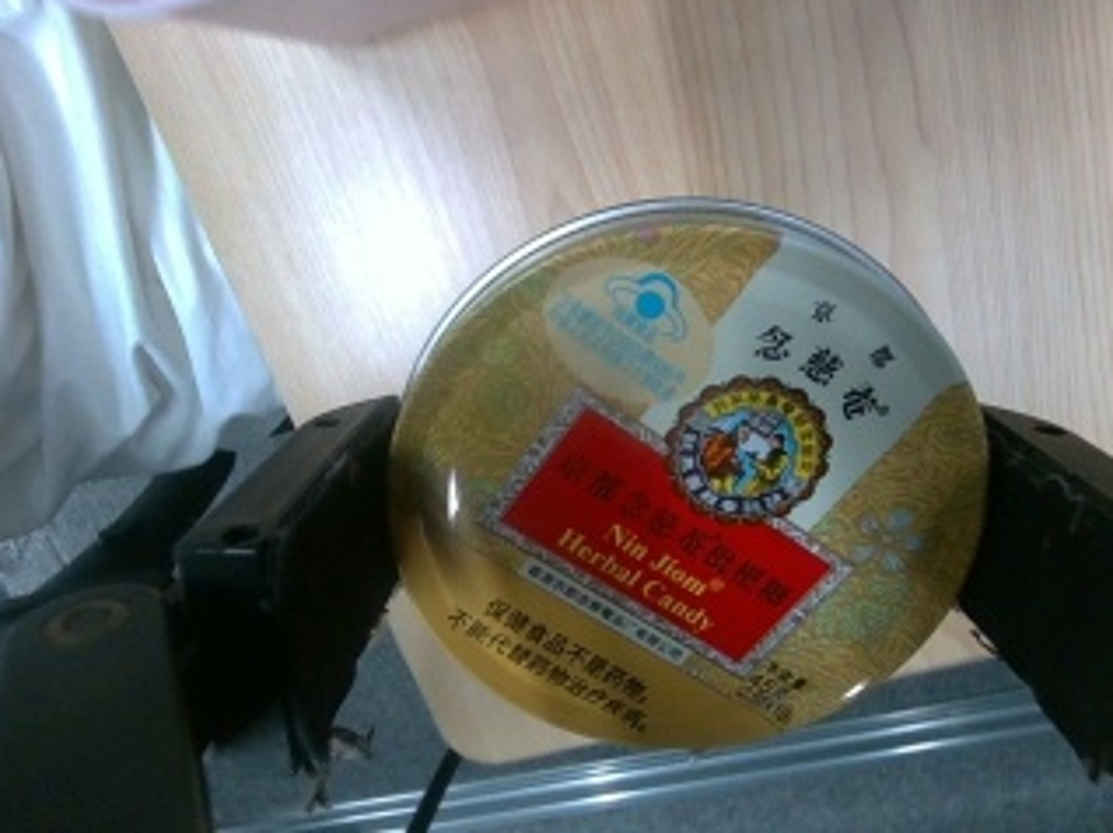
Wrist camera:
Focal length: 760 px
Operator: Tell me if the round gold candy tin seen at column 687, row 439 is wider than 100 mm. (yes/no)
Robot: No.
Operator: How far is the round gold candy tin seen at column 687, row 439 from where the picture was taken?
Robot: 8.2 cm.
